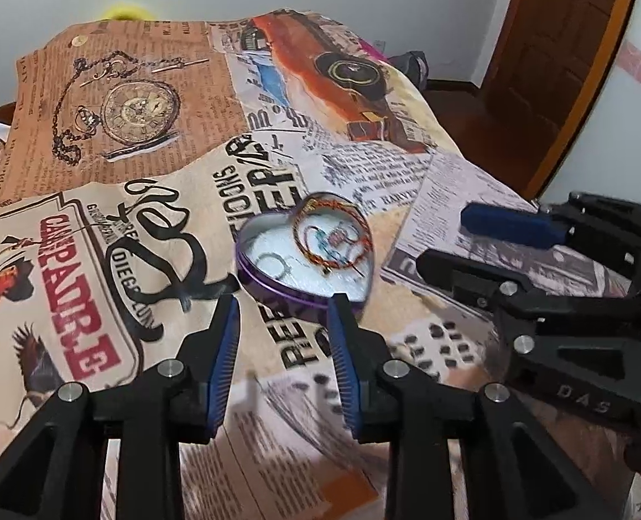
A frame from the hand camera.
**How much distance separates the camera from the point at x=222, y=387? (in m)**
0.089 metres.

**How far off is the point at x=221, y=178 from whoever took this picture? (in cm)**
Its depth is about 29.9 centimetres.

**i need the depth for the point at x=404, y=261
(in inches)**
11.0 inches from the camera.

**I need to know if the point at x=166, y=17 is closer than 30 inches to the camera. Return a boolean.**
False

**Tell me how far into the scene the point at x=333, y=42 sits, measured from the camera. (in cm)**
Somewhere near 62.7 centimetres.

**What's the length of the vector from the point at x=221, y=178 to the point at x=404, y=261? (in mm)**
My estimate is 180 millimetres.

